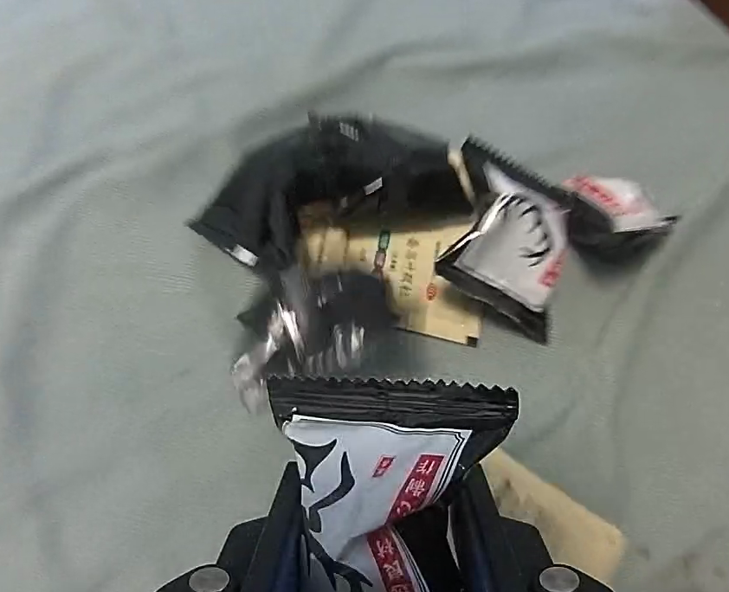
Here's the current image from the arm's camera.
Question: What's the camera's distance to pixel (182, 525), in cm?
Answer: 15.9

Question: Is pixel (577, 67) more in the foreground than pixel (431, 163)?
Answer: Nope.

Question: Pixel (470, 203) is less than 9 centimetres from camera, true?
Answer: Nope.

